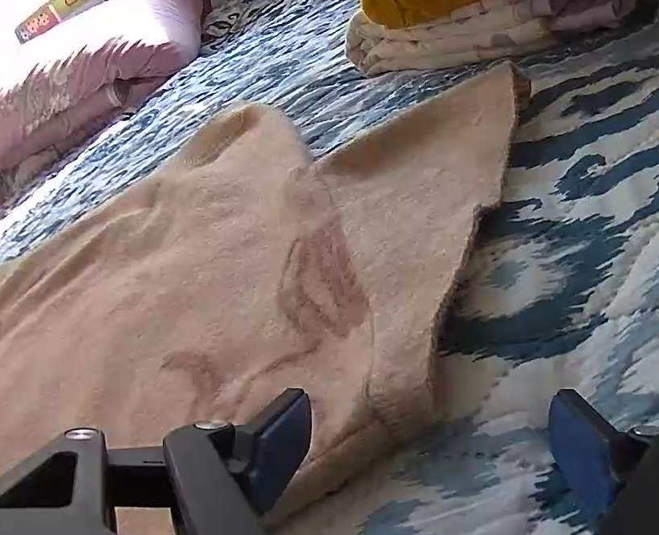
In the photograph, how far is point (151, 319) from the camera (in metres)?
0.303

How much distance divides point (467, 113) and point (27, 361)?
11.98 inches

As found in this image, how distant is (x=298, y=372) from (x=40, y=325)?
10.67 inches

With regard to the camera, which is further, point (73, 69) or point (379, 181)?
point (73, 69)

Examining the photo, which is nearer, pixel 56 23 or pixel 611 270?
pixel 611 270

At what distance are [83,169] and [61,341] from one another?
2.317 feet

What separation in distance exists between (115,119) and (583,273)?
1201 millimetres

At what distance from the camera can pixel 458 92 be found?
11.67 inches

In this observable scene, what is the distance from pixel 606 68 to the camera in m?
0.290

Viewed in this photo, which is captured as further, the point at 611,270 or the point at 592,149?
the point at 592,149

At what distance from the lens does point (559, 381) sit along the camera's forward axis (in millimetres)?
154

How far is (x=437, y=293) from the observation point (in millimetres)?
188

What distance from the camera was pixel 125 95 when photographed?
1277mm

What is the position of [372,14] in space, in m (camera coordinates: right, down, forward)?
(0.027, -0.185, 0.412)

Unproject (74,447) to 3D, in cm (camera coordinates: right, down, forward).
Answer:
(-4.1, 2.8, 8.6)

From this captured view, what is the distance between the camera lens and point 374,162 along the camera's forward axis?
29.3cm

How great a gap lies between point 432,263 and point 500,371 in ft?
0.166

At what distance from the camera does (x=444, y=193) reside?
24.1cm

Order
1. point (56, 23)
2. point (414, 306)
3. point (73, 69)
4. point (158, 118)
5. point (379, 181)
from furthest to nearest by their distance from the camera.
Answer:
point (56, 23), point (73, 69), point (158, 118), point (379, 181), point (414, 306)

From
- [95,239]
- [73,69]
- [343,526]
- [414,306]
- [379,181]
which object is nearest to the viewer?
[343,526]

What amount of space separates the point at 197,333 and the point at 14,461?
125 mm

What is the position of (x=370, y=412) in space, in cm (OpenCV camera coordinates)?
(1.1, 4.1, 16.7)

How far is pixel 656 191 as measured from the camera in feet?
0.617
